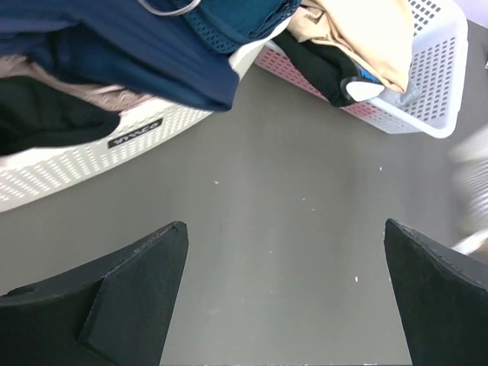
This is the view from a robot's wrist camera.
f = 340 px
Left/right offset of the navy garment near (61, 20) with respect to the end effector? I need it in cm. 13.3 centimetres to the left or so.
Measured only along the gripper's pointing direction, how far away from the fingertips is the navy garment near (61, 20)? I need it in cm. Approximately 11.9 centimetres.
